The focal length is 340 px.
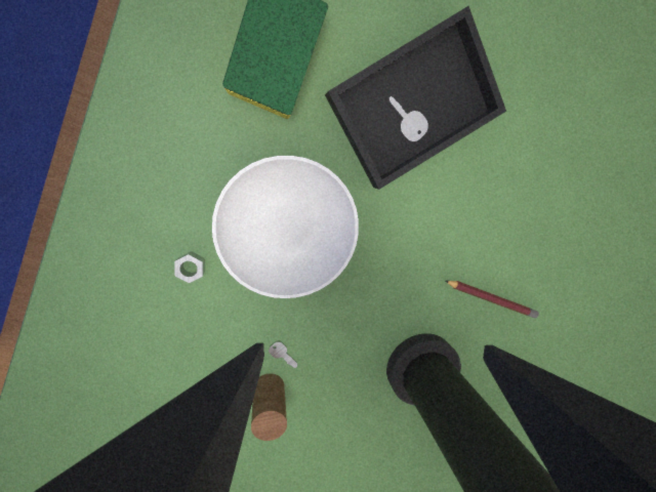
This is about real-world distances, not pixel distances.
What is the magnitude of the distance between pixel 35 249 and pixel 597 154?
1168 millimetres

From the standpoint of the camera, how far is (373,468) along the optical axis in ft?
1.488

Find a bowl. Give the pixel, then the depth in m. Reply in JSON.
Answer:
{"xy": [285, 227], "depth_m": 0.346}

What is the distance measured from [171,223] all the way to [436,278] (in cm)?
29.4

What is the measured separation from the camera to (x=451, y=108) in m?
0.345

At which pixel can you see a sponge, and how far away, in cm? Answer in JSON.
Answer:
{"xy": [274, 52], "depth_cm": 27.7}

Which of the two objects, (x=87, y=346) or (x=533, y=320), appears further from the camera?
(x=533, y=320)

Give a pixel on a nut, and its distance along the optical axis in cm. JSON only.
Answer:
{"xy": [186, 274], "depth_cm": 33.7}

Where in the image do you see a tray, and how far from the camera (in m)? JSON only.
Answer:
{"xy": [423, 86], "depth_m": 0.335}

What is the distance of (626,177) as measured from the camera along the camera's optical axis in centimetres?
40.6

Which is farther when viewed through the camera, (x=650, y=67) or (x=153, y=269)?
(x=650, y=67)

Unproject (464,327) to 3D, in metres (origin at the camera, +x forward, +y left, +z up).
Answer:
(0.421, -0.171, -0.102)

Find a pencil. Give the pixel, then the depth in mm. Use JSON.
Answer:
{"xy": [493, 298], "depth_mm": 405}

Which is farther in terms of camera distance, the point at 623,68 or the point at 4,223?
the point at 4,223

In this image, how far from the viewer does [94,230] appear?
1.049 feet

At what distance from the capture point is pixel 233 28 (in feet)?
0.976

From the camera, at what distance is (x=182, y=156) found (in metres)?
0.317

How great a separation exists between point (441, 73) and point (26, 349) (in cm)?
49.7

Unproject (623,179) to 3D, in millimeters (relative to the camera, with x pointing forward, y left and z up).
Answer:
(406, -356, 80)

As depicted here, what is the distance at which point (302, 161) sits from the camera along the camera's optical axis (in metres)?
0.299

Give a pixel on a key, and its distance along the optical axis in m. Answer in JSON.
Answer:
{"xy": [410, 122], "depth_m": 0.339}

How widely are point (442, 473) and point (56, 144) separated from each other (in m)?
1.049

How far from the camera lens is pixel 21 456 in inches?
14.34
